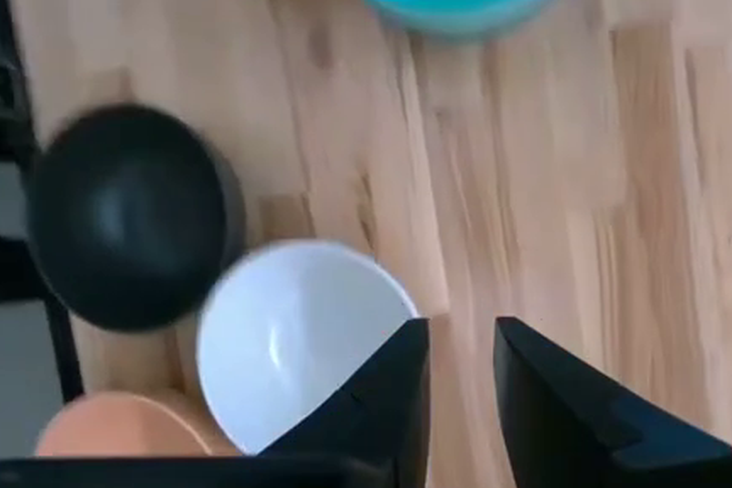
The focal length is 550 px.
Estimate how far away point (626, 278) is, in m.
0.381
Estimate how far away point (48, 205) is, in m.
0.377
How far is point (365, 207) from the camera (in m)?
0.409
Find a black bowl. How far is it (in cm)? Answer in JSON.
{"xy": [131, 187], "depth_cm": 41.7}
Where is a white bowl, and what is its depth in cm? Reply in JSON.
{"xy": [305, 310], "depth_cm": 40.2}
